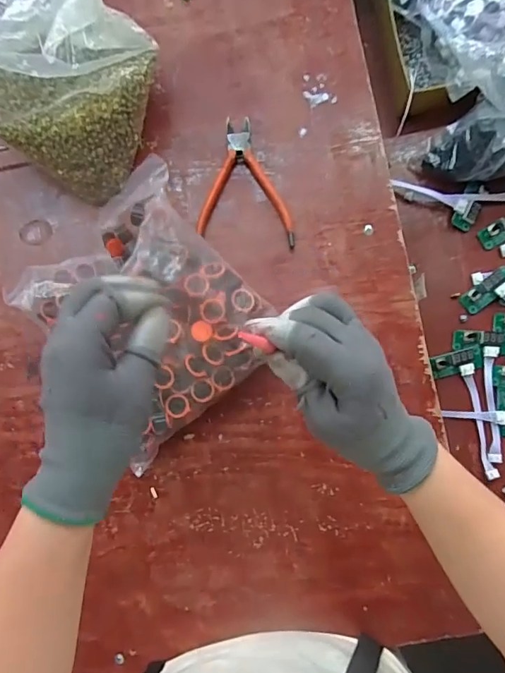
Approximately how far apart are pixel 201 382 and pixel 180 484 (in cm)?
11.6

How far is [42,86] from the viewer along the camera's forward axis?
1.575ft

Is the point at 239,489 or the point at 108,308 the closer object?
the point at 108,308

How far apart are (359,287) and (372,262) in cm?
2.9

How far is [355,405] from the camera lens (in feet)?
0.922

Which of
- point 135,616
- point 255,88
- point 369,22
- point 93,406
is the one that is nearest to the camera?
point 93,406

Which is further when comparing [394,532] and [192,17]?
[192,17]

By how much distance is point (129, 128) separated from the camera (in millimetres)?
490

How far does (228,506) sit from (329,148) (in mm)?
390

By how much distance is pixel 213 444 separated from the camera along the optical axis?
470 millimetres

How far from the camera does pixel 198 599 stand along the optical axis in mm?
447

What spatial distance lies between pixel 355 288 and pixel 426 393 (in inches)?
5.08

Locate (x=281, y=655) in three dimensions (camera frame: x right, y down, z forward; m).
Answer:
(0.026, 0.282, 0.380)

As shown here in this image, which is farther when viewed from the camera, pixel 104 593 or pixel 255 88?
pixel 255 88

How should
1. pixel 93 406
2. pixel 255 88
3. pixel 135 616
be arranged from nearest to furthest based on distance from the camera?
pixel 93 406, pixel 135 616, pixel 255 88

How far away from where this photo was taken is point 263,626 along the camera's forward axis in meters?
0.439

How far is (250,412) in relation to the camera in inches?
18.74

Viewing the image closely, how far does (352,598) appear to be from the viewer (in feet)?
1.458

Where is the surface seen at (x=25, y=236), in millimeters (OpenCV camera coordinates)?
(-253, -108, 515)

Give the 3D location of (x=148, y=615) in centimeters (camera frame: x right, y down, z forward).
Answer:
(-10.8, 29.1, 44.4)

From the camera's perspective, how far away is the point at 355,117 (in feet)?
1.707

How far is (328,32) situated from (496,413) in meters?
0.457

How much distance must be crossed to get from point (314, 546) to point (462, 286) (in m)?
0.351
